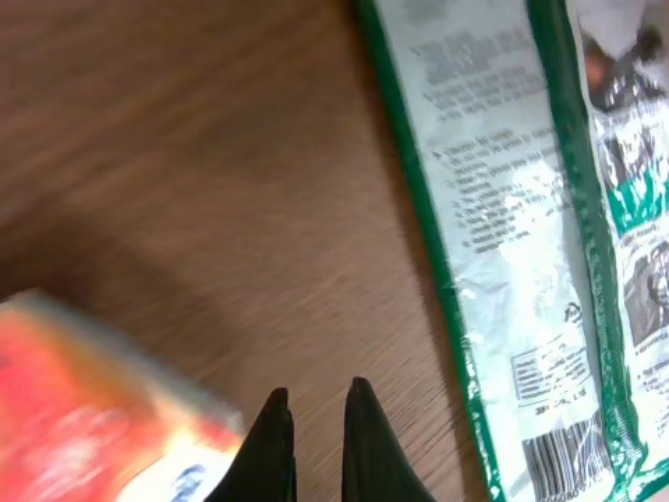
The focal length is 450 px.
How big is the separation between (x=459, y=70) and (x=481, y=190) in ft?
0.133

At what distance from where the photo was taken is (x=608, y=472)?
19.6cm

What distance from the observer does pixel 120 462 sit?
0.107 meters

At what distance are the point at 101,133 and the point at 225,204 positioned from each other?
4.0 centimetres

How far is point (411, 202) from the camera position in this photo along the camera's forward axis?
16.4 centimetres

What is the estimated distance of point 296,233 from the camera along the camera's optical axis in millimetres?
149

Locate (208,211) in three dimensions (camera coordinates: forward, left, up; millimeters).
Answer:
(138, 39, 12)

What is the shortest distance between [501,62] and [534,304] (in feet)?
0.286

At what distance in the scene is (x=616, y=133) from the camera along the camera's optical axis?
179 millimetres

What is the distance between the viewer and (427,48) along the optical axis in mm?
150

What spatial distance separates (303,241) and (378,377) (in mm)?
58

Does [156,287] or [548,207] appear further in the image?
[548,207]

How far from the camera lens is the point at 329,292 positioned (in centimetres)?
15.6

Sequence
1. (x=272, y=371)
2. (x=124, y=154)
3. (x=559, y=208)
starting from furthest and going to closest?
(x=559, y=208) > (x=272, y=371) > (x=124, y=154)

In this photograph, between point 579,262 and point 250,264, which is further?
point 579,262

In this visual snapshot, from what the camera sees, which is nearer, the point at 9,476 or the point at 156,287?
the point at 9,476

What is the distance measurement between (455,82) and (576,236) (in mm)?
76

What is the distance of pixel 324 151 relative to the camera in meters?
0.151

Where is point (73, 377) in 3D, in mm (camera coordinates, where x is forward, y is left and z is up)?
(102, 61, -30)

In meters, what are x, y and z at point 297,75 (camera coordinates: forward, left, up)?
(0.145, 0.012, 0.056)

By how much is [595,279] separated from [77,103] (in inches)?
7.55

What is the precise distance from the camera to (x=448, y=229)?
0.159 meters

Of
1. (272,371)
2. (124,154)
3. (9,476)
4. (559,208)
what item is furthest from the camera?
(559,208)
